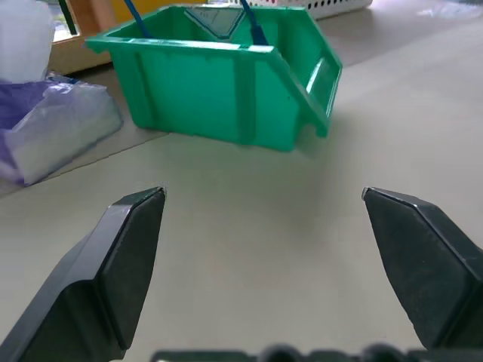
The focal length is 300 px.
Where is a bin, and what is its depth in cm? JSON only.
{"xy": [227, 75], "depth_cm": 20.1}
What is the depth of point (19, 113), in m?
0.211
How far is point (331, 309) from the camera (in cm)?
13.9
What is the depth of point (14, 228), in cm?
17.9
